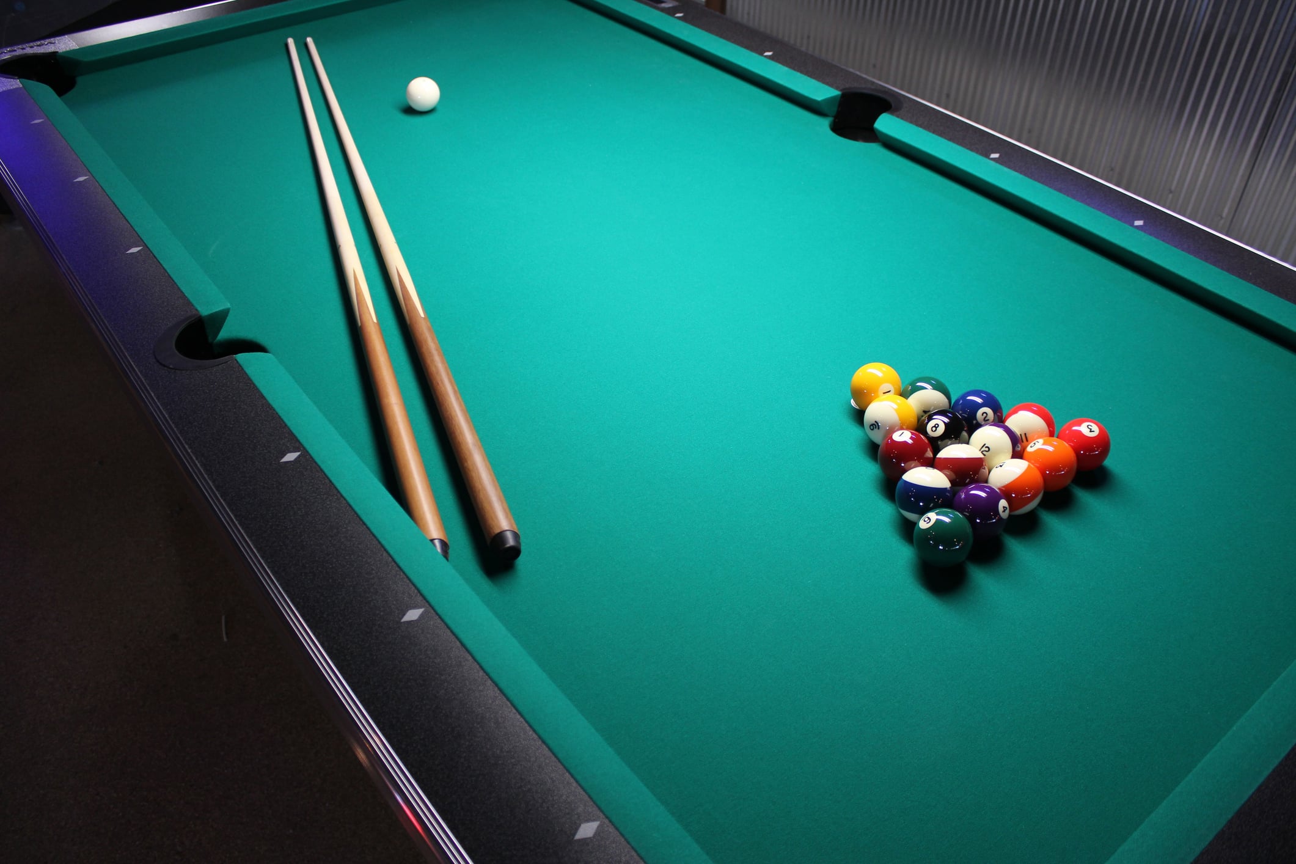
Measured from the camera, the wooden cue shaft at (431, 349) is 162 cm away.
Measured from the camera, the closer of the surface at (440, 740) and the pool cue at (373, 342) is the surface at (440, 740).
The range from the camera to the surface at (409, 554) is 128 cm.
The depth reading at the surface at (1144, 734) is 119 cm.
